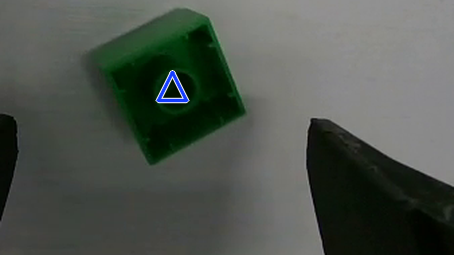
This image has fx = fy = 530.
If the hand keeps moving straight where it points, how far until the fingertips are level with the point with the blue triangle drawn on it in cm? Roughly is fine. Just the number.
1

